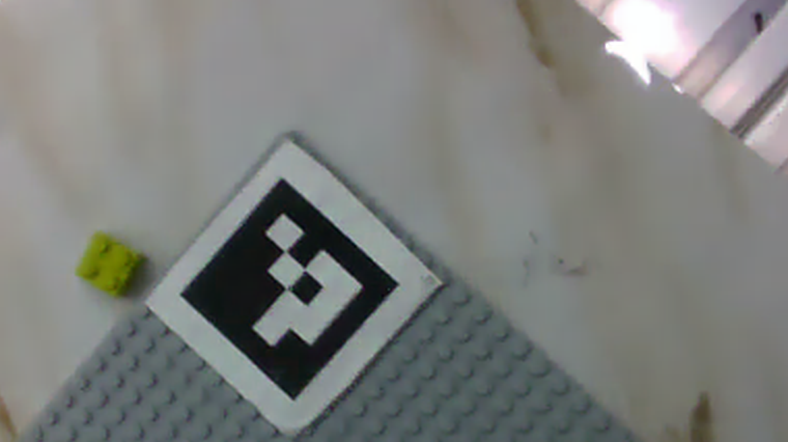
Query: I'd like to know the width of the black-and-white corner marker at (x=297, y=283).
(A) 4.2 centimeters
(B) 2.5 centimeters
(C) 7.3 centimeters
(D) 12.5 centimeters
Result: C
Query: How far does the black-and-white corner marker at (x=297, y=283) lie from the point of view of this shot?
(A) 93.6 centimeters
(B) 45.5 centimeters
(C) 31.7 centimeters
(D) 65.3 centimeters
Result: C
